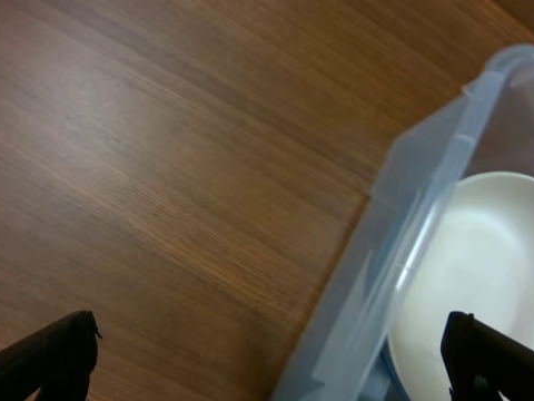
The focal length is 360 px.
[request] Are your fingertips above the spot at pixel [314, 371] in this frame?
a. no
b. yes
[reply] b.
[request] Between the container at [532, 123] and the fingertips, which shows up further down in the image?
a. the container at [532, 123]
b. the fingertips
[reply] b.
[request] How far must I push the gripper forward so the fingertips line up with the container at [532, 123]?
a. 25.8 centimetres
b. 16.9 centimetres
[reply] b.
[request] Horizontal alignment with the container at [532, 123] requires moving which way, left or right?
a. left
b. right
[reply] b.
